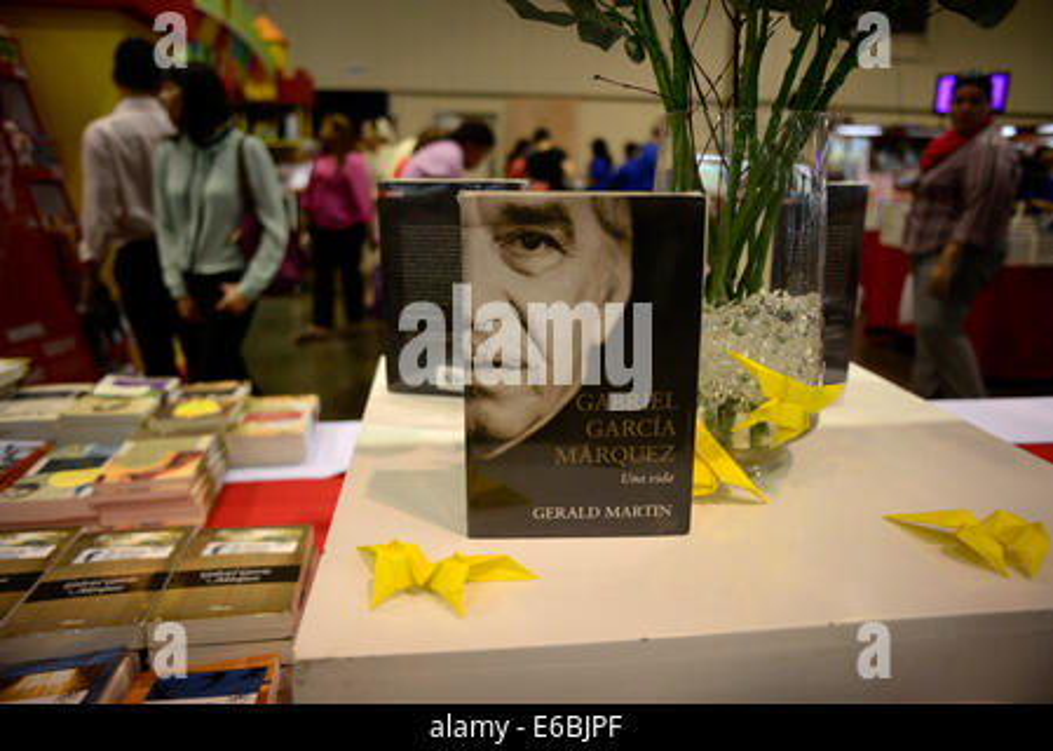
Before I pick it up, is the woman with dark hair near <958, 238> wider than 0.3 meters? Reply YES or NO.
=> YES
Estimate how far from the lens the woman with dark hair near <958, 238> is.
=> 4.18 meters
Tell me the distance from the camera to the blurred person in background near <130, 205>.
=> 3.59 meters
